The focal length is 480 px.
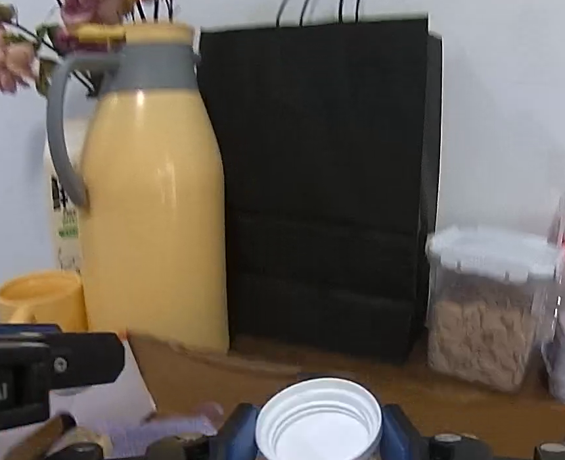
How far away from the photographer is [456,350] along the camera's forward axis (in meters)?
0.412

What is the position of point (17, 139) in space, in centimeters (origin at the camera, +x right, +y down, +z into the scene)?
(-49.3, -18.3, 80.9)

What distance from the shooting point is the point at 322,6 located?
1.764 feet

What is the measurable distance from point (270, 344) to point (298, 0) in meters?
0.401

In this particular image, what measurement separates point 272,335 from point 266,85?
0.851 ft

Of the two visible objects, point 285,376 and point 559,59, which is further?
point 559,59

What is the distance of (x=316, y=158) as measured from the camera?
46.3cm

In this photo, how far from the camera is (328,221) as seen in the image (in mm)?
465

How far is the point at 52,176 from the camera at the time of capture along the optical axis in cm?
50.8

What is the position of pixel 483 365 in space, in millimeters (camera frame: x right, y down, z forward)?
(179, 118, 398)

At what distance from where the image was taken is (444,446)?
9.0cm

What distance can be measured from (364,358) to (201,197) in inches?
8.68

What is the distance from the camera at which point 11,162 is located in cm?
82.6

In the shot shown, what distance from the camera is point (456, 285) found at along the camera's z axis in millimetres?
404

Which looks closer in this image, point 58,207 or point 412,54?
point 412,54

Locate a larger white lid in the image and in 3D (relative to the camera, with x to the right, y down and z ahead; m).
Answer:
(318,434), at (0.010, 0.058, 0.131)

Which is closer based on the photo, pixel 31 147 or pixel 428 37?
pixel 428 37

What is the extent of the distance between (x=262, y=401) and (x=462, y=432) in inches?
5.32
